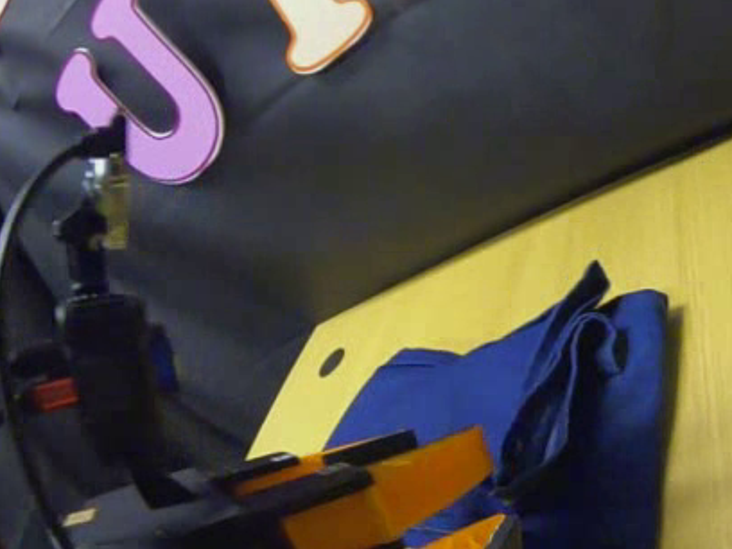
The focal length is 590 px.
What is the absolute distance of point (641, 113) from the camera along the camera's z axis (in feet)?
1.79

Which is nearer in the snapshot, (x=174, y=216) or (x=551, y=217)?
(x=551, y=217)

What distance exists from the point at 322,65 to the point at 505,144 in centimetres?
25.3

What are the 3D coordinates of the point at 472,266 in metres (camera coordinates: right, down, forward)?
(0.145, -0.012, 0.772)

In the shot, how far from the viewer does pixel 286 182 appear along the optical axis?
801 mm

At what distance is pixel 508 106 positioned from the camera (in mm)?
609

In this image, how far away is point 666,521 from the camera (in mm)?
276

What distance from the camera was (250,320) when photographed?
1050 millimetres

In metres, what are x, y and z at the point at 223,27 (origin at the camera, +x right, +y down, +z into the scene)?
(-0.225, -0.342, 0.681)

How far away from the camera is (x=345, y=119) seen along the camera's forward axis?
2.306 ft

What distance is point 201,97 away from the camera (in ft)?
2.44

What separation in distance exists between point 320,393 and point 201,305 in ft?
1.11

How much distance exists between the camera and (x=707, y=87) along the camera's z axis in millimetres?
494

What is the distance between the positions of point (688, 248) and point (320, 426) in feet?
1.76

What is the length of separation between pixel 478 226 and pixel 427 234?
74 mm

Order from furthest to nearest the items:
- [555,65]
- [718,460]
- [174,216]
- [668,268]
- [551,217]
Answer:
[174,216] > [551,217] > [555,65] > [668,268] > [718,460]

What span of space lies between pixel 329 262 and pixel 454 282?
0.708 feet

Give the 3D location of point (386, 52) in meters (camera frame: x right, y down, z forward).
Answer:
(0.002, -0.279, 0.624)

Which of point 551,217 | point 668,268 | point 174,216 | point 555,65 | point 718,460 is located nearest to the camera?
point 718,460

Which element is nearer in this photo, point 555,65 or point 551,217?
point 555,65

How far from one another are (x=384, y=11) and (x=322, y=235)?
0.37 meters

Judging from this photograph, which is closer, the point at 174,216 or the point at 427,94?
the point at 427,94

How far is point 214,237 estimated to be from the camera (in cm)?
91.8
